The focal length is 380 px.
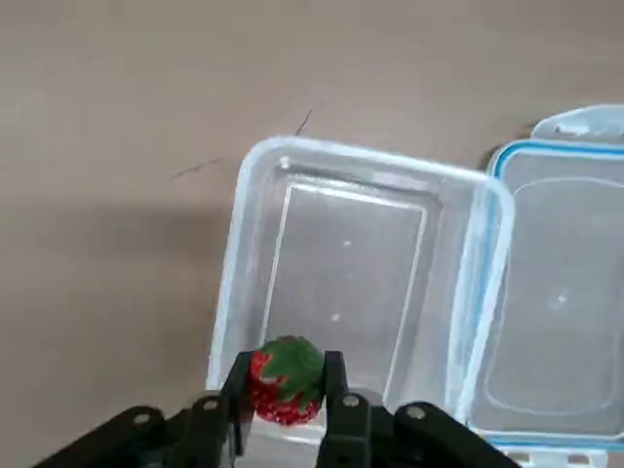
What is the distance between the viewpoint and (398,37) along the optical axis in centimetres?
22.3

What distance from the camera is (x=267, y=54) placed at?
0.22 meters

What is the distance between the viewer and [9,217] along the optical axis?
0.23m

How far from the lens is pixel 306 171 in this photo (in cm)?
22.7

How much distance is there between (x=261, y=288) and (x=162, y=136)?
11.0 centimetres

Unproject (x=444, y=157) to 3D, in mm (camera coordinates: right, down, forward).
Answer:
(81, -48, 232)

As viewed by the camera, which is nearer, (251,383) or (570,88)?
(251,383)

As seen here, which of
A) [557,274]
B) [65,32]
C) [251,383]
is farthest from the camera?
[557,274]

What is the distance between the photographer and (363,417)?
0.330ft

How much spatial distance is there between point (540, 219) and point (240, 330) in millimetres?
202

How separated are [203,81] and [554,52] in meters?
0.21

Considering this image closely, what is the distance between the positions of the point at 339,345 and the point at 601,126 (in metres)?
0.21

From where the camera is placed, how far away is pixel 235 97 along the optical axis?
22.5 cm

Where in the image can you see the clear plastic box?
(341, 264)

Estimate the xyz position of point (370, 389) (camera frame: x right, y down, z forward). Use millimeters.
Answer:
(38, 102, 249)

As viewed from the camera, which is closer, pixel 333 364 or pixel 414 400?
pixel 333 364

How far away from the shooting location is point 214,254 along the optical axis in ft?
0.78

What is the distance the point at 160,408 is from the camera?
0.816ft
